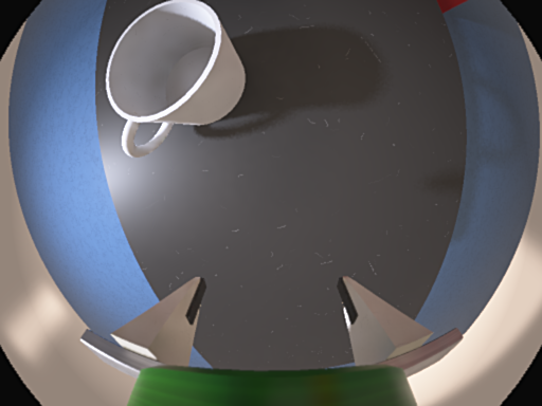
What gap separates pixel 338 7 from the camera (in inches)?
4.64

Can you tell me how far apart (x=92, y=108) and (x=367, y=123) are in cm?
164.8

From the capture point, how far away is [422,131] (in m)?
0.162

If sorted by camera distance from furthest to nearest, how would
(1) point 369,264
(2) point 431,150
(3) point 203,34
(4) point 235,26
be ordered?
1. (1) point 369,264
2. (2) point 431,150
3. (4) point 235,26
4. (3) point 203,34

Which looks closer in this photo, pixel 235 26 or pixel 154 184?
pixel 235 26

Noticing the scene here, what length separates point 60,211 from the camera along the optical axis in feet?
3.694

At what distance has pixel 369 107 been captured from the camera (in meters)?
0.159

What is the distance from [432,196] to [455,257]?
1.954m

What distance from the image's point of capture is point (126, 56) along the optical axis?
0.269 ft

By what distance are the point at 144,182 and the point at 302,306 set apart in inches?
10.75

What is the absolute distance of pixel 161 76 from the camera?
13.7 cm

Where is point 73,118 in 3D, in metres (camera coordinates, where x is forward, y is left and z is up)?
(0.824, 1.600, 0.682)

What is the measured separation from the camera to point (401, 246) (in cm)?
21.4

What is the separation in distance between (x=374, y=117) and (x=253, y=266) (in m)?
0.220

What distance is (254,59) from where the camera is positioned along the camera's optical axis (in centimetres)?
14.7

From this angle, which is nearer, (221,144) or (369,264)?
(221,144)

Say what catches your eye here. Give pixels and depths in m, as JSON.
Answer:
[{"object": "mug", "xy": [173, 71], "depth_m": 0.146}]

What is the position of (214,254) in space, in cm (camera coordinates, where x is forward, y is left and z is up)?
(22.2, 7.0, -6.3)
